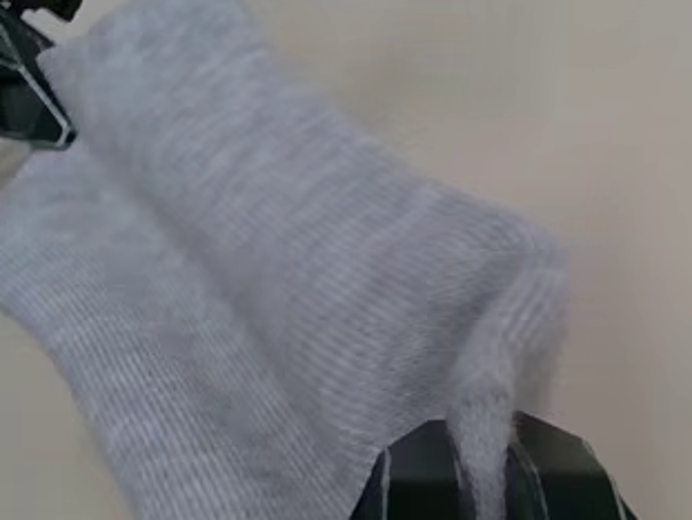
Determine the additional camera distance of the spot at pixel (32, 276) over the spot at pixel (490, 387). (Unit: cm)
11.6
Could you tell me how far apart the spot at pixel (83, 296) and the spot at pixel (448, 516) really are (cm)?
13.2
need distance the spot at pixel (94, 294) to the spot at pixel (245, 245)
(Unit: cm)
5.1
